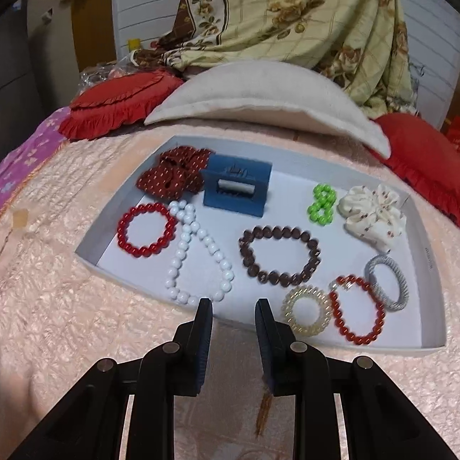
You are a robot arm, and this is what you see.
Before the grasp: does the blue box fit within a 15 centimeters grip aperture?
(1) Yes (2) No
(1) Yes
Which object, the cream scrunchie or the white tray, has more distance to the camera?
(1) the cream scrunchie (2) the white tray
(2) the white tray
